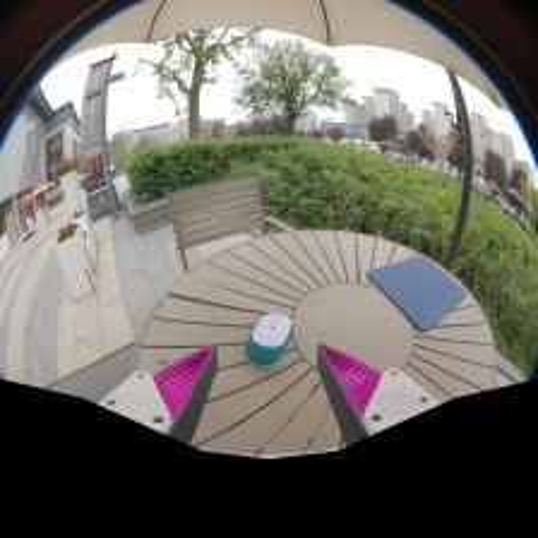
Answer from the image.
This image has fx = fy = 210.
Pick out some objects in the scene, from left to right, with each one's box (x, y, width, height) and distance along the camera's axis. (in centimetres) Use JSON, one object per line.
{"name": "wooden slatted chair", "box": [168, 175, 127, 96], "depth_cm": 94.1}
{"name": "teal and white mouse", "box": [245, 312, 48, 53], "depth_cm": 28.8}
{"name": "blue mouse pad", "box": [367, 257, 99, 74], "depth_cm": 40.6}

